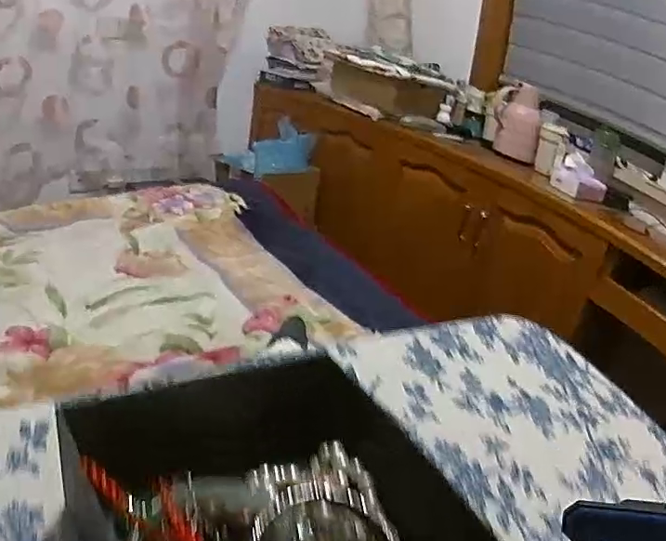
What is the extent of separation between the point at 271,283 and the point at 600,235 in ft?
2.662

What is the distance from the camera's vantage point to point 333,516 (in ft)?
0.708

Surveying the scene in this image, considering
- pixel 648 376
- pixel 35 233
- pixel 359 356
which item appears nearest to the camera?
pixel 359 356

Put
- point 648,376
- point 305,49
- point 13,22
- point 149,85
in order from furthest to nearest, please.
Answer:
point 305,49
point 149,85
point 13,22
point 648,376

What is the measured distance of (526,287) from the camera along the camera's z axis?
1462 mm

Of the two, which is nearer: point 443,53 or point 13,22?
point 13,22

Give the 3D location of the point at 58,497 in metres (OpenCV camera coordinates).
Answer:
(-0.119, 0.097, 0.214)

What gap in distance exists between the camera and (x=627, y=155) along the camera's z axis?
1657 mm

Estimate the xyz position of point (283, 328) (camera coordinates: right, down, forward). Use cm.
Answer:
(-6.6, 7.8, 76.1)

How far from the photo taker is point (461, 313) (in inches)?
64.50

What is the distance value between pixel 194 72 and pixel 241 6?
33.3 cm

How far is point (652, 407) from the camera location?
1400 mm

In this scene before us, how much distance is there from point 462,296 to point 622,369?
50.8 centimetres

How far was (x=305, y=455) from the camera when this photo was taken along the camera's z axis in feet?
0.891

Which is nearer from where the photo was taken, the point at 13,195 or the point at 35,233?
the point at 35,233

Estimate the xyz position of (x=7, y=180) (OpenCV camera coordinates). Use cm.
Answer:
(-110.2, -37.7, 178.2)

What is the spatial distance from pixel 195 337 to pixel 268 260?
36.0cm

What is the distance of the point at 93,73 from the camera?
1838 millimetres

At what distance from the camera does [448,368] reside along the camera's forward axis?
0.393m

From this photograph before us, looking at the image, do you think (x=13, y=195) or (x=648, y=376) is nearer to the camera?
(x=648, y=376)

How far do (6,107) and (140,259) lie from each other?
1081 millimetres

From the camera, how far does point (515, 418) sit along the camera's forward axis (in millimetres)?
362

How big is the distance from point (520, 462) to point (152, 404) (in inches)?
8.82
